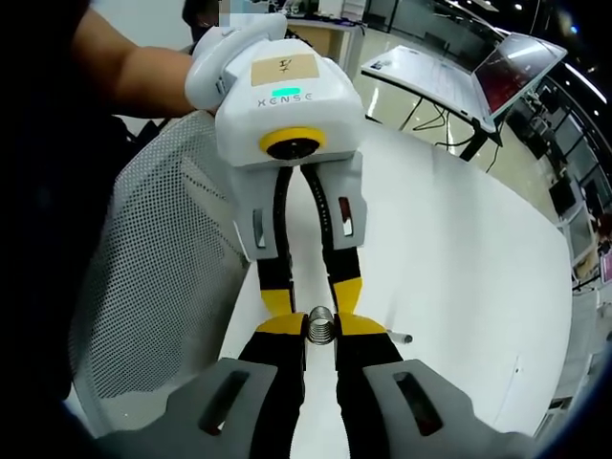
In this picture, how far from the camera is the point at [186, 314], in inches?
7.8 inches
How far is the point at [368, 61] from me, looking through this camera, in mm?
290 millimetres
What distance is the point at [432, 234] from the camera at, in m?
0.293 metres
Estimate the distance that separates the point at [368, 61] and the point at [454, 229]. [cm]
36.0 centimetres
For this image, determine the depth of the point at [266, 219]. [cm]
12.5 centimetres
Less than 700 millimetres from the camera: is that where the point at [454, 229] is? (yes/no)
yes
